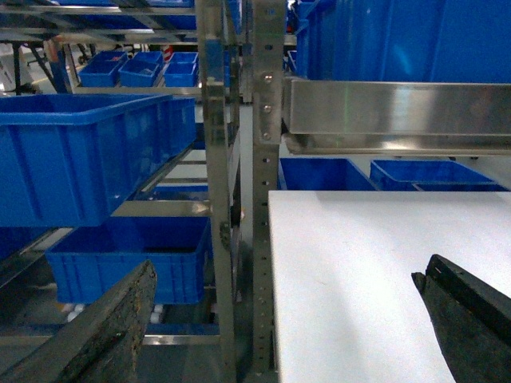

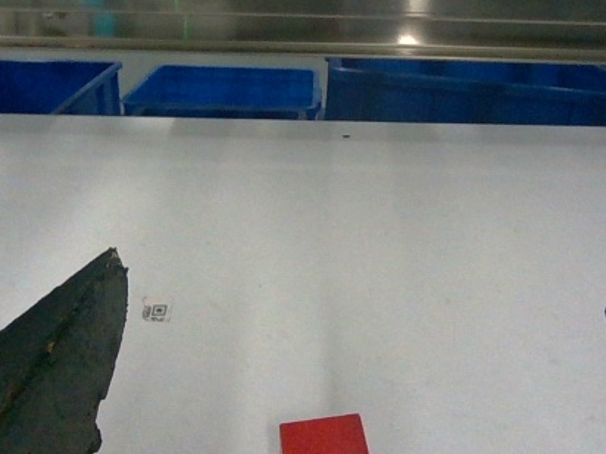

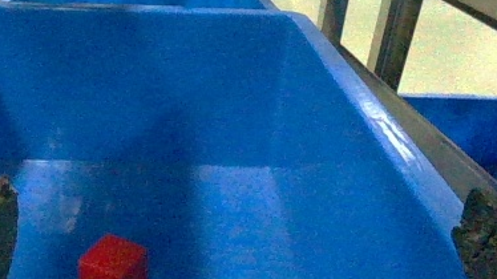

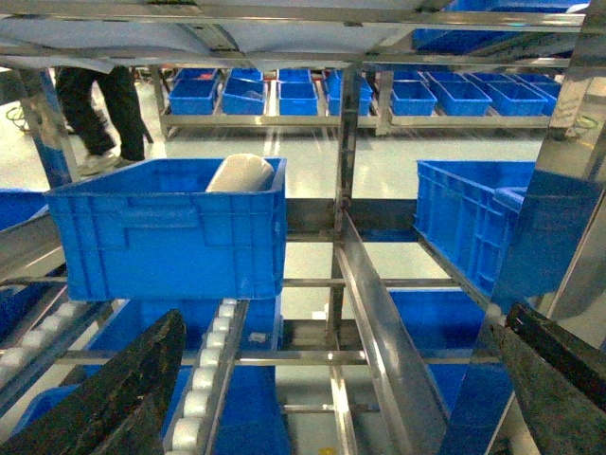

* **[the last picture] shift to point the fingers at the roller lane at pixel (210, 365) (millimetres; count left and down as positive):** +127, +285
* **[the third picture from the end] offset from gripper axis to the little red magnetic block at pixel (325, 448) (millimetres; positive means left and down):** +8, +156
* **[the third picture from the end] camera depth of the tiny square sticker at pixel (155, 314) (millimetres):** 343
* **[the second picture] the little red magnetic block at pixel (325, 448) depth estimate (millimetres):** 239
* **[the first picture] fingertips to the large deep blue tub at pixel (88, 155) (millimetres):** 449
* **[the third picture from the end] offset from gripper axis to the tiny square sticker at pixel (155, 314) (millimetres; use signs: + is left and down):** +108, +187
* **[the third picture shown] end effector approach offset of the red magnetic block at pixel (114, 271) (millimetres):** 172
